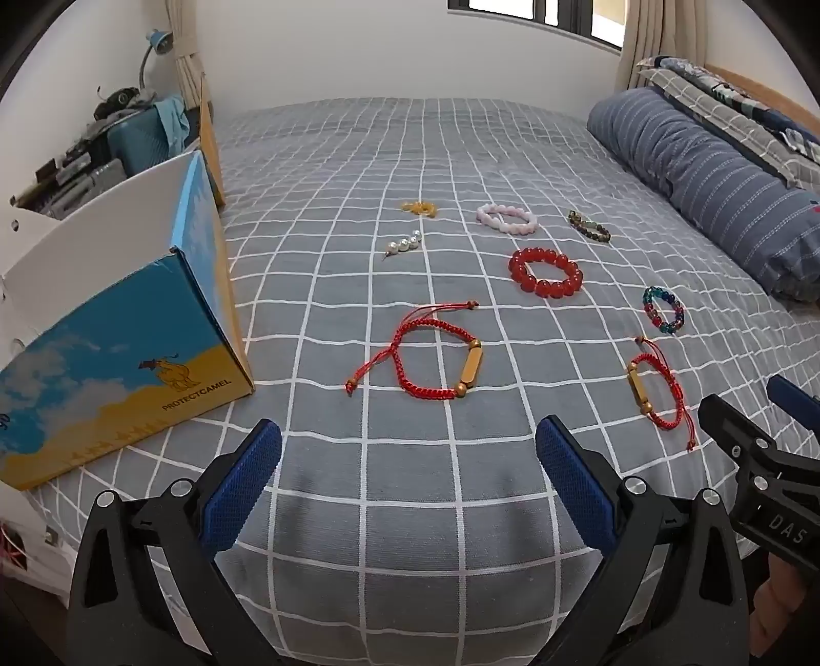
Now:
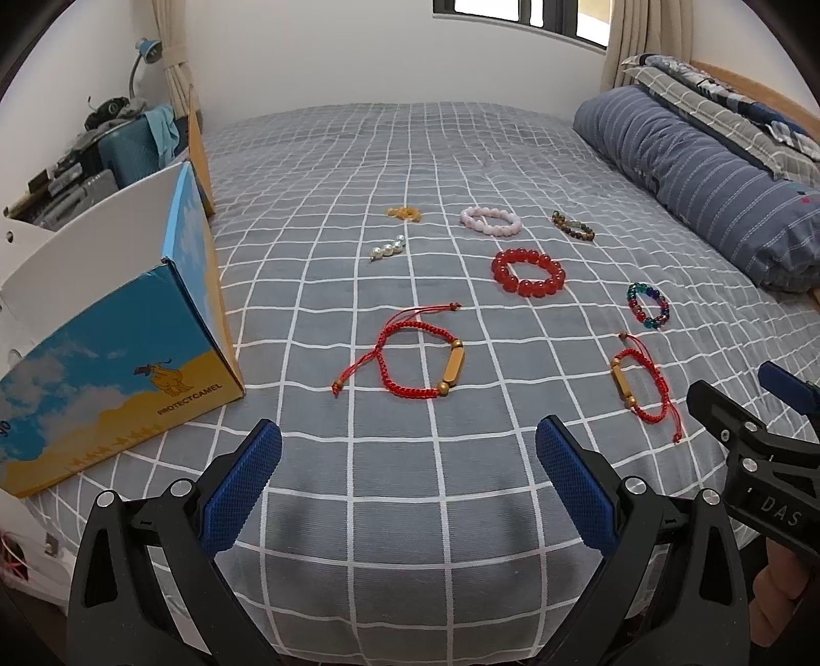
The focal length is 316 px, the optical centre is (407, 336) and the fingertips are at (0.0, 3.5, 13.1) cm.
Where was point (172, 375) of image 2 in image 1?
[179, 370]
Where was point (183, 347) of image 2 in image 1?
[190, 340]
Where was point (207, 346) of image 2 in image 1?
[216, 339]
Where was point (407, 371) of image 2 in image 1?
[423, 371]
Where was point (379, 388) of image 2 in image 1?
[394, 388]
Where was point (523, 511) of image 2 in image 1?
[539, 517]
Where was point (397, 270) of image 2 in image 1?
[413, 266]
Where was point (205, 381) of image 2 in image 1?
[213, 377]
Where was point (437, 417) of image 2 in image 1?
[454, 419]
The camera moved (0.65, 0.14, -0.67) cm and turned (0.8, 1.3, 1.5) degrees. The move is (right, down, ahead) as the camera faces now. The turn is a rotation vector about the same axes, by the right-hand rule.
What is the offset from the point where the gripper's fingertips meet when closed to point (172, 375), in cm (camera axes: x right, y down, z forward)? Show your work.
Match in image 1: (179, 370)
Lens distortion: too large to triangulate
Depth by eye ≈ 15.0 cm
Right of the camera ≈ -14.1 cm
Down from the camera ≈ 2.4 cm
Offset = (right, down, depth) - fingertips = (-14.1, 2.4, 15.0) - (0.0, 3.5, 13.1) = (-14.1, -1.1, 1.9) cm
Between the fingers? no
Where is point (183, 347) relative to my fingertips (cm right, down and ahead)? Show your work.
Match in image 1: (190, 340)
Lens distortion: too large to triangulate
Depth by eye ≈ 14.4 cm
Right of the camera ≈ -12.5 cm
Down from the camera ≈ 0.6 cm
Offset = (right, down, depth) - fingertips = (-12.5, 0.6, 14.4) - (0.0, 3.5, 13.1) = (-12.5, -2.9, 1.3) cm
Between the fingers? no
